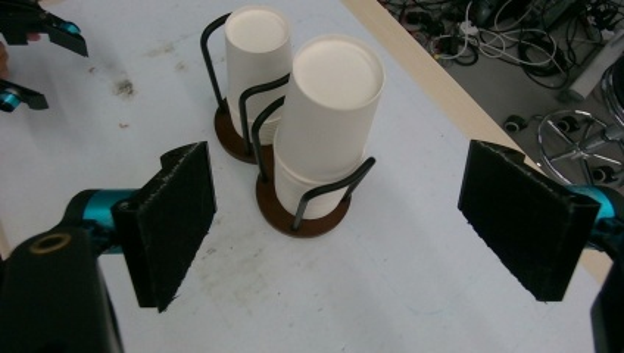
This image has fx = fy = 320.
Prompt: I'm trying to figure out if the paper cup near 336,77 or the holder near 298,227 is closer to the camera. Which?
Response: the paper cup

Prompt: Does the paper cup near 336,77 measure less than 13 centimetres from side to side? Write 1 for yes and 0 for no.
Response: 1

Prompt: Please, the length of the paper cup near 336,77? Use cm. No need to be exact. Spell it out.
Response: ten centimetres

